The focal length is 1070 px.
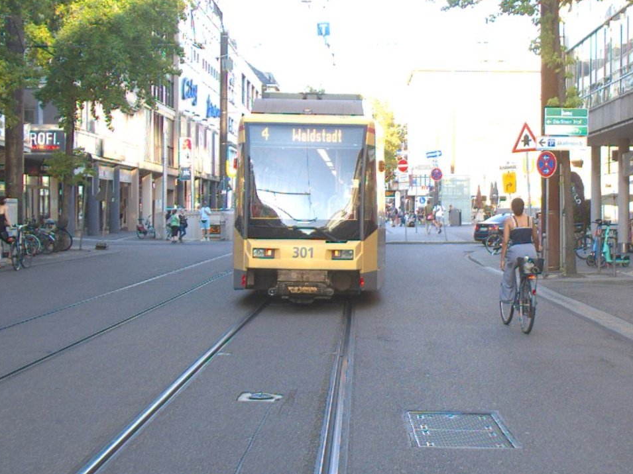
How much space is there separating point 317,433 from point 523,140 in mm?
19782

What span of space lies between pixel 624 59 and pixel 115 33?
16.2 metres

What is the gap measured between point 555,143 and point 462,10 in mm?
4064

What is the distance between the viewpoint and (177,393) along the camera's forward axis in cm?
939

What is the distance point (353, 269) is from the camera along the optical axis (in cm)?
1600

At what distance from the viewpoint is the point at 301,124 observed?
54.8 ft

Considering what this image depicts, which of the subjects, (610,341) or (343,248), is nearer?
(610,341)

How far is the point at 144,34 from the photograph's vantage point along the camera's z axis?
3478 centimetres

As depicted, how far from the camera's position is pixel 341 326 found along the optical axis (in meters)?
14.6

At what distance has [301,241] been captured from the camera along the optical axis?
16167 millimetres

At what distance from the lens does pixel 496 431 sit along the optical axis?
7563 millimetres

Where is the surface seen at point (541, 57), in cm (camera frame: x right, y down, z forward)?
(541, -414, 2539)

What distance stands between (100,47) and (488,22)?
1389 cm

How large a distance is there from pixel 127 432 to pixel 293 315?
27.4 ft

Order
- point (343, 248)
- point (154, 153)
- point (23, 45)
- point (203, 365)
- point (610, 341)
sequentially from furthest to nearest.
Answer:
point (154, 153) → point (23, 45) → point (343, 248) → point (610, 341) → point (203, 365)

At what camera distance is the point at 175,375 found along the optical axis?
1042 cm

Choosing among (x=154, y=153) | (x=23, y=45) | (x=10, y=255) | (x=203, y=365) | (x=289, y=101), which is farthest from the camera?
(x=154, y=153)

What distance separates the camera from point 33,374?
1062 centimetres

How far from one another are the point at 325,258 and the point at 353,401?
7.24m

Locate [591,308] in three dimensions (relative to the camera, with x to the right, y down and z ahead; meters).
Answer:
(4.55, 1.14, 17.43)

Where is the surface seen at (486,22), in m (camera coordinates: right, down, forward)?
(4.13, -5.01, 25.77)

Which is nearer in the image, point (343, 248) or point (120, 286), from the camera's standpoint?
point (343, 248)

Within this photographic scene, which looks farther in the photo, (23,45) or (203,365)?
(23,45)
